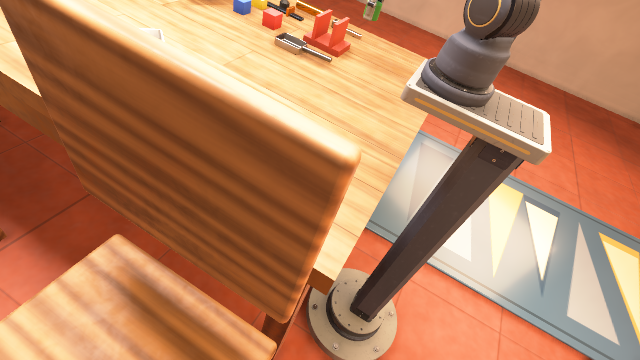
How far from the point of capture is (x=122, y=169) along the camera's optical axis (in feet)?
1.60

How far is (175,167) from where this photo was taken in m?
0.41

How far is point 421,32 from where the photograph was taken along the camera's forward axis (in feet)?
12.30

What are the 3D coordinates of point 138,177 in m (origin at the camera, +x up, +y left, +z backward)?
(0.004, 0.270, -0.478)

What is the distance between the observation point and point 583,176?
2.40m

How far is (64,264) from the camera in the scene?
3.830ft

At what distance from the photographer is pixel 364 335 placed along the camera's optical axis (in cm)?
114.8

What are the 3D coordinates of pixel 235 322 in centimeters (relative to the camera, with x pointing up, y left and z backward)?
(-31.4, 18.6, -70.7)

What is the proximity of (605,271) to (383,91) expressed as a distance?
173.2cm

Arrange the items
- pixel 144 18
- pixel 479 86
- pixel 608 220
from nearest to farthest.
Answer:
1. pixel 479 86
2. pixel 144 18
3. pixel 608 220

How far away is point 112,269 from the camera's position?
0.72m

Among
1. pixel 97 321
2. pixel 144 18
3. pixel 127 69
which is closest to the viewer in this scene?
pixel 127 69

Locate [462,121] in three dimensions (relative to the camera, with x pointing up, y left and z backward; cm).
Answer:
(10.0, -24.5, -55.0)

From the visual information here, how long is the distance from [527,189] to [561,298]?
767mm

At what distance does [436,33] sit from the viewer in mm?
3795

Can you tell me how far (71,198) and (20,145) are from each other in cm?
41.8

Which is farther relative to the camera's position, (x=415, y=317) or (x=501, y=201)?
(x=501, y=201)

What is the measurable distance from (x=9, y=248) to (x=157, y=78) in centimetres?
132.3

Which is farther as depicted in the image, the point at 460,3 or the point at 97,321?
the point at 460,3

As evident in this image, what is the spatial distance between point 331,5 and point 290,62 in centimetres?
314.1

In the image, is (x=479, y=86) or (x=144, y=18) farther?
(x=144, y=18)

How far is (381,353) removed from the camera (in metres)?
1.17

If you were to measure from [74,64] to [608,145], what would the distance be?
3.79 metres
